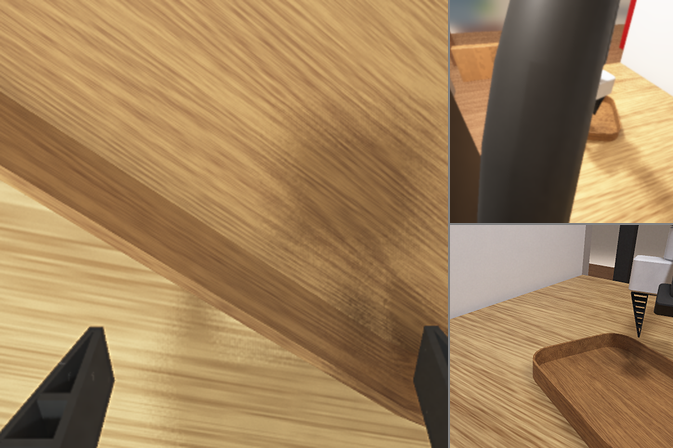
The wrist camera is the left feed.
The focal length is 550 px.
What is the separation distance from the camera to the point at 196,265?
177 mm

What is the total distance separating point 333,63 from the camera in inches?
6.50

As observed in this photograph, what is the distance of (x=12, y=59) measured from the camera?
0.560 feet

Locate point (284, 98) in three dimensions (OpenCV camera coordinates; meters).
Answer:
(0.019, -0.040, 0.172)

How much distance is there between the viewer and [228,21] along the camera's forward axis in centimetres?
16.0

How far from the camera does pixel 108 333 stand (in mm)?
234

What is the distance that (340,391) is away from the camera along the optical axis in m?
0.246

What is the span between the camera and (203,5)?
158mm

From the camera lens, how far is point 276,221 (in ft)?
0.646

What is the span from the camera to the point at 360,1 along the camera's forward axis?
0.509 ft
